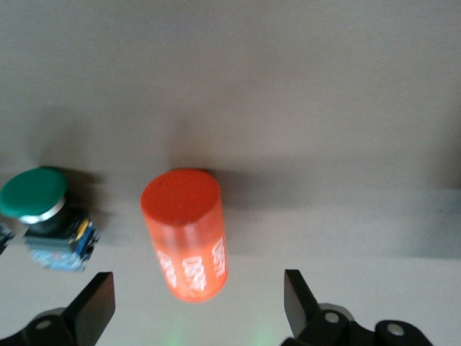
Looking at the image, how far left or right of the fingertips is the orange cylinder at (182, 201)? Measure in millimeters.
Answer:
Left: 10 mm.
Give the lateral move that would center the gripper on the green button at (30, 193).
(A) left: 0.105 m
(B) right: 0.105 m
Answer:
A
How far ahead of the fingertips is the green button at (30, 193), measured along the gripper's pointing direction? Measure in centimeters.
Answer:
1.9 cm.
